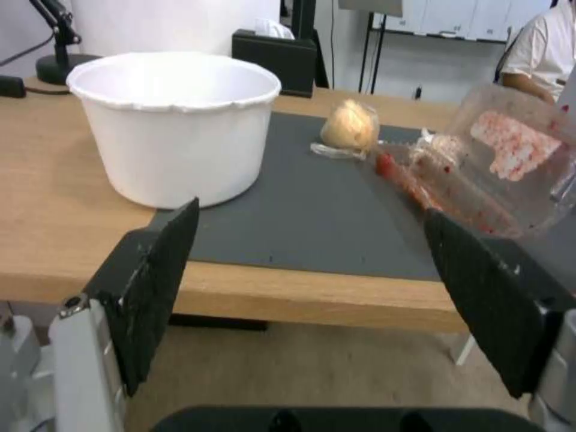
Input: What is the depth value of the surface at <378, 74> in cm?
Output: Relative to the camera, the surface at <378, 74> sits at a depth of 294.9 cm.
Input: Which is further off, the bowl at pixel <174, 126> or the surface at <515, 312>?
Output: From the camera's viewpoint, the farther of the bowl at pixel <174, 126> and the surface at <515, 312> is the bowl at pixel <174, 126>.
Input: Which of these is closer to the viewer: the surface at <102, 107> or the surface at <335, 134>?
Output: Of the surface at <102, 107> and the surface at <335, 134>, the shallower in depth is the surface at <102, 107>.
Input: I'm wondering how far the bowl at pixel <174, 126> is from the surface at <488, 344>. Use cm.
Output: The straight-line distance between the surface at <488, 344> and the bowl at pixel <174, 126> is 25.6 cm.
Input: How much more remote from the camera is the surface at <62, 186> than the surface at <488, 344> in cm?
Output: The additional distance from the camera to the surface at <62, 186>, beyond the surface at <488, 344>, is 24.2 cm.
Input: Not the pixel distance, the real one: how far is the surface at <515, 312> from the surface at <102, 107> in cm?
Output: The vector from the surface at <515, 312> to the surface at <102, 107> has a length of 30.8 cm.
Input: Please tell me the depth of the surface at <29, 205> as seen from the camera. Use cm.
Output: The camera is separated from the surface at <29, 205> by 30.3 cm.
